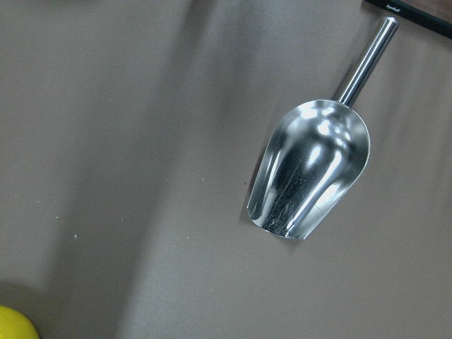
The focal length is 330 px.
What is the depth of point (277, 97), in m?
0.355
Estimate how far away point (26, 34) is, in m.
0.331
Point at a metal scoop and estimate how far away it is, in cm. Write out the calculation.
Location: (316, 155)
Edge pixels: (303, 103), (367, 157)
Size in pixels = sqrt((367 - 303)^2 + (157 - 103)^2) = 84 px
True size ≈ 8.2 cm
Depth = focal length * true size / size in pixels = 330 * 8.2 / 84 = 32.2 cm
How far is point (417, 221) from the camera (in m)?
0.367
